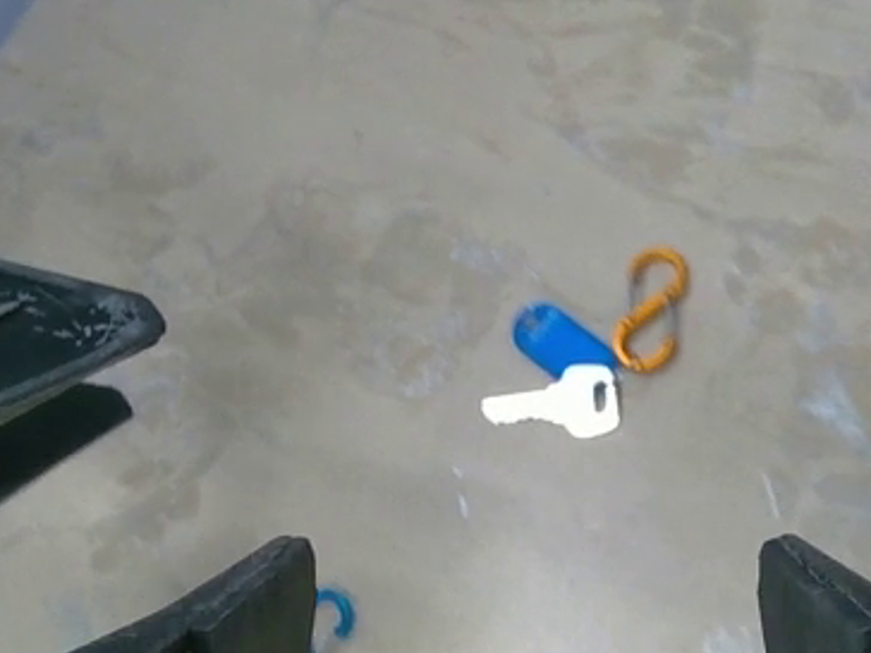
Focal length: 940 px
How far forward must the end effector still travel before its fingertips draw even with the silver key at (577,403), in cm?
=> About 15.6 cm.
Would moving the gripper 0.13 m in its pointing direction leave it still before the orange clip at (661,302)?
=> Yes.
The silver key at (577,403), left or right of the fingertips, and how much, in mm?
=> Right 15 mm.
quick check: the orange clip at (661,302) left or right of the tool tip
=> Right.
